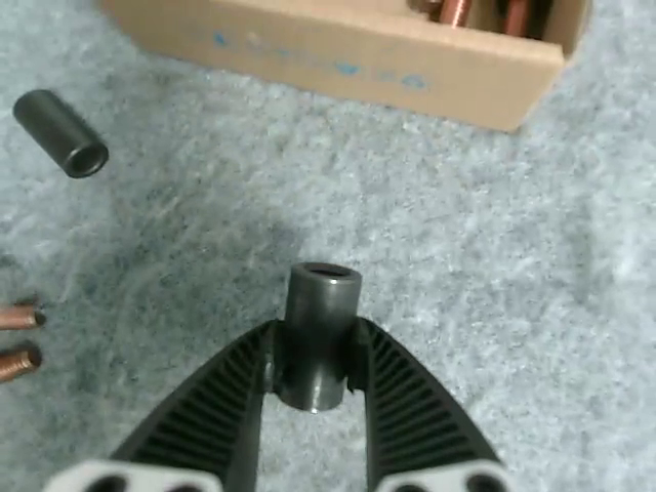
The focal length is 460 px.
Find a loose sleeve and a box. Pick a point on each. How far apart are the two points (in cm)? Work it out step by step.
Loose sleeve: at (62, 133), depth ≈ 17.5 cm
Box: at (338, 52), depth ≈ 14.6 cm
Offset in the image plane ≈ 10.6 cm
Depth offset = 17.5 - 14.6 = 2.9 cm
Total distance = √(offset in the image plane² + depth offset²) = √(10.6² + 2.9²) = 11.0 cm
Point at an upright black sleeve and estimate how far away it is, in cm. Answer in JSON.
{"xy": [323, 292], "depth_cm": 11.5}
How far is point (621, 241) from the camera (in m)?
0.161
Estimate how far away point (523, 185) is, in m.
0.167
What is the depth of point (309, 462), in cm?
16.2
